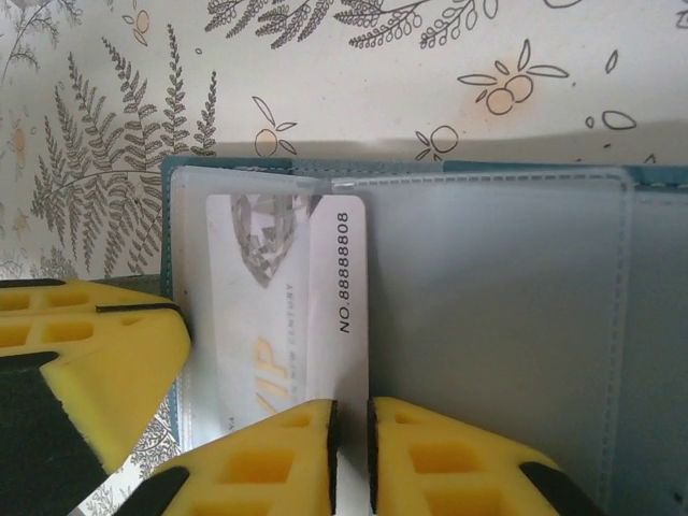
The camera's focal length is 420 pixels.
How far are the white VIP card located at 274,324 and the point at 329,245 from each other?
As the crow flies, the white VIP card located at 274,324 to the point at 329,245 is 0.027 m.

Which is the more distant of the point at 605,340 and the point at 92,310?
Comparing the point at 605,340 with the point at 92,310, the object at greater depth is the point at 92,310.

how far away is the white VIP card located at 274,324 from the camera in this shot
Looking through the camera, the white VIP card located at 274,324 is about 0.102 m away.

Roughly how much farther back than the point at 483,220 is the point at 122,446?
The difference in camera distance, the point at 122,446 minus the point at 483,220, is 0.031 m.

the depth at the point at 329,245?
The distance from the camera to the point at 329,245 is 0.088 m.

How far away does the point at 527,33 sit from the point where this was shot?
The camera is separated from the point at 527,33 by 0.076 m.

Where along the depth axis is the point at 357,285, counting from the camera?
The range from the camera to the point at 357,285 is 0.086 m.

How far is it from the point at 357,285 over to the point at 483,220?
The real-world distance between the point at 357,285 and the point at 483,220 is approximately 0.028 m.

